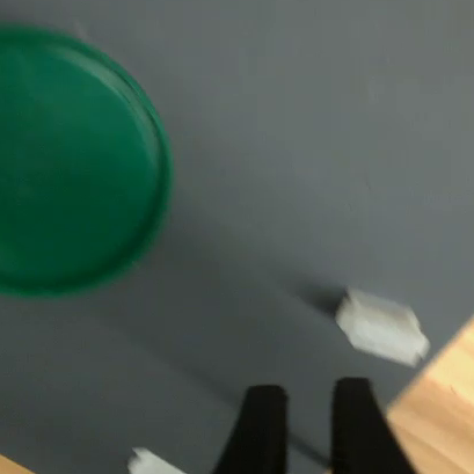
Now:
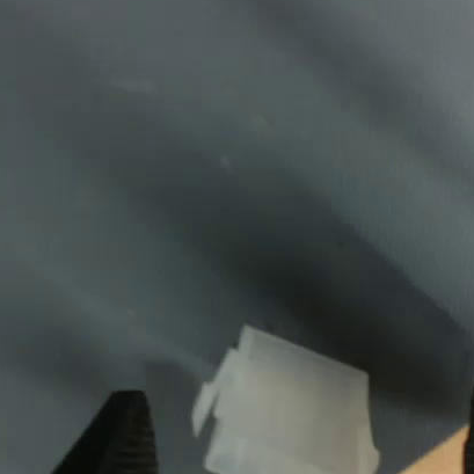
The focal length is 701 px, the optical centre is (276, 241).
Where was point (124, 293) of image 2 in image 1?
[285, 281]
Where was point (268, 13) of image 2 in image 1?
[365, 135]
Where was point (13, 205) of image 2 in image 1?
[232, 236]
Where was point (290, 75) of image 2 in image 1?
[374, 162]
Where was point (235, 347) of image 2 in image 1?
[344, 306]
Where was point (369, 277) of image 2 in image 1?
[411, 260]
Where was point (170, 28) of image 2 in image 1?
[321, 144]
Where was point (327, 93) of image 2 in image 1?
[391, 169]
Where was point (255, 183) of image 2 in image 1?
[356, 215]
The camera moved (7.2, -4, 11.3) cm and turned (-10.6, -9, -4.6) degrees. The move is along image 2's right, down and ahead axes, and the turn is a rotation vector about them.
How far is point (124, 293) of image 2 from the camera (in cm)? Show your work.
Same point in image 1: (285, 281)
Lens distortion: small
Without the rotation = (285, 281) rotated by (10.6, 9, 4.6) degrees = (399, 155)
Shift in x = 399 - 124 = 275 px
Pixels from centre = 399 - 276 = 123 px
Depth = (focal length · move right - pixels from centre · move ahead) / shift = (701 · 7.2 - 123 · 11.3) / 275 = (5047.2 - 1389.9) / 275 = 3657.3 / 275 = 13.3 cm
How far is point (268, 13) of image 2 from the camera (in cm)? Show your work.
Same point in image 1: (365, 135)
Lens distortion: small
Without the rotation = (365, 135) rotated by (10.6, 9, 4.6) degrees = (502, 3)
Shift in x = 502 - 268 = 234 px
Pixels from centre = 502 - 276 = 226 px
Depth = (focal length · move right - pixels from centre · move ahead) / shift = (701 · 7.2 - 226 · 11.3) / 234 = (5047.2 - 2553.8) / 234 = 2493.4 / 234 = 10.7 cm
